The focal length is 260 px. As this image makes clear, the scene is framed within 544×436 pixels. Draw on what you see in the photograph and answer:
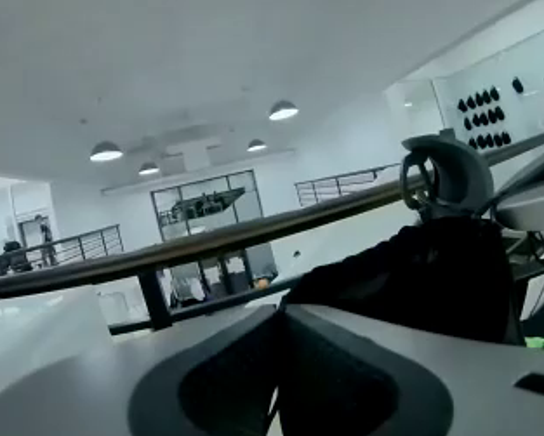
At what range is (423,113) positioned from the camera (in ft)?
12.991

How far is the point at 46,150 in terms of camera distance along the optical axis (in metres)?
3.509

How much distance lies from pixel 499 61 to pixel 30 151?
7438 mm

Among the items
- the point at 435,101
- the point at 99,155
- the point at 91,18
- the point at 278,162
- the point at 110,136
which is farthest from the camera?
the point at 278,162

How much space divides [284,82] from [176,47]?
7.661ft

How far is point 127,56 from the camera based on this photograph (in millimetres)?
2910

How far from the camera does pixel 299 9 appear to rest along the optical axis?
284.8 centimetres

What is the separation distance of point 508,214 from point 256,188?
7.288m

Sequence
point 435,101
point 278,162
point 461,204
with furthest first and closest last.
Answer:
point 278,162, point 435,101, point 461,204

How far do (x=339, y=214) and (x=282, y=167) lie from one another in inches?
266.26

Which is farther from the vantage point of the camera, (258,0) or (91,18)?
(258,0)

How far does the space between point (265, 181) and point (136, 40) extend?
16.777 ft

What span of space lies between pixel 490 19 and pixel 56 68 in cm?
516.0

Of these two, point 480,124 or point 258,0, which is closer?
point 258,0

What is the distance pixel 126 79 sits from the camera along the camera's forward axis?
334.1cm

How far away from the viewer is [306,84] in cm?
498.0

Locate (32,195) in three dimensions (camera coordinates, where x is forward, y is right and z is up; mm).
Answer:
(3971, -4540, 274)

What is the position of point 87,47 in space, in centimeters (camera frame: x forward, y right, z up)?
(245.8, -234.0, 204.9)

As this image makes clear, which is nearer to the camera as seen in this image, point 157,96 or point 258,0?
point 258,0

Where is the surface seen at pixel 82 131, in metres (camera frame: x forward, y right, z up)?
(4.120, -3.571, 1.525)

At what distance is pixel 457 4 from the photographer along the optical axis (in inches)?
73.50

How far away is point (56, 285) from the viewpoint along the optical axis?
68.5 cm

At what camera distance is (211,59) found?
11.682ft
